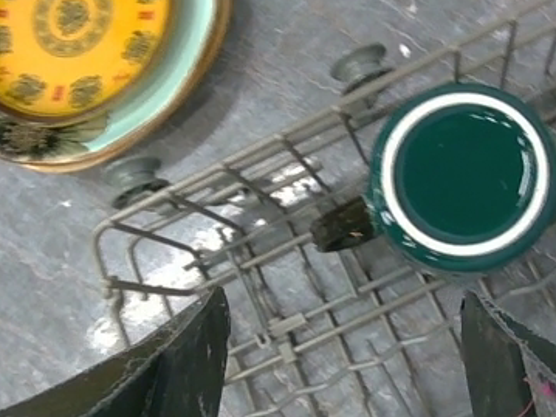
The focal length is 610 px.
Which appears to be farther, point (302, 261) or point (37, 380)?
point (37, 380)

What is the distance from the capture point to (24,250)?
0.410 meters

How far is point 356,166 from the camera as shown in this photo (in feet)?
1.176

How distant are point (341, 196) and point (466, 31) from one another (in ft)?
0.407

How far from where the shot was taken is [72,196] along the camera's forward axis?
40.7cm

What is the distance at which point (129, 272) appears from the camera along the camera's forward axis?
0.387 meters

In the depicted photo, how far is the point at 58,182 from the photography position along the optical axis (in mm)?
412

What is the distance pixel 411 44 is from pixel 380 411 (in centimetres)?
21.6

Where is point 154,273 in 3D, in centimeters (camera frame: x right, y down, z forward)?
(-7.5, 4.0, 38.2)

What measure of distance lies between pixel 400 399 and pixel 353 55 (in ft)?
0.596

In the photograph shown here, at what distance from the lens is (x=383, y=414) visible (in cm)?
32.9

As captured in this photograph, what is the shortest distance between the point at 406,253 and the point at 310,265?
4.15 inches

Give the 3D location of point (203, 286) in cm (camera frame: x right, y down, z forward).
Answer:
(-4.3, 4.6, 36.7)

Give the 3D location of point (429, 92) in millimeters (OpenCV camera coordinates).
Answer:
(66, -50, 258)

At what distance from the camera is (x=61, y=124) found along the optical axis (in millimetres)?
380

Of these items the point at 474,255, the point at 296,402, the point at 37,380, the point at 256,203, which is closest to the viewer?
the point at 474,255

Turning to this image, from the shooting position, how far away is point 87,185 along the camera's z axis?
40.5 cm

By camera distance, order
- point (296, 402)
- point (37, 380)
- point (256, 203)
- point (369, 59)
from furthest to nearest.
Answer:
point (37, 380)
point (256, 203)
point (296, 402)
point (369, 59)

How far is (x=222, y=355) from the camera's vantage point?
0.479 feet

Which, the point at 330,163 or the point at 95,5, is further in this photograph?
the point at 95,5

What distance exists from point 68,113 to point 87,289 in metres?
0.108

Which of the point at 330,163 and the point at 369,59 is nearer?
the point at 369,59

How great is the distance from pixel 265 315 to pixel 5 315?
0.173 metres
